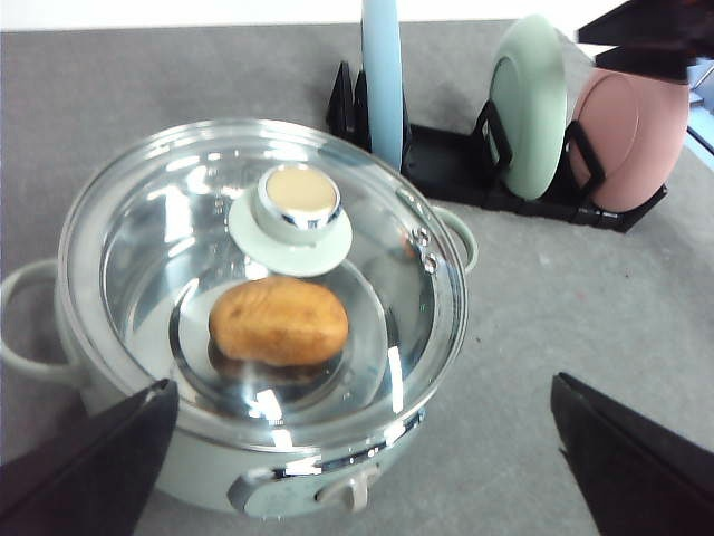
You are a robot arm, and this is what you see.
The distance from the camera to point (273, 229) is 0.268 m.
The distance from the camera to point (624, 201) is 0.599 m.
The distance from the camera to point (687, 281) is 0.659 m.
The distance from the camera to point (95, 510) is 0.081 m.
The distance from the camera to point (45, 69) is 0.544 m.
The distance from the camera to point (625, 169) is 0.571 m.
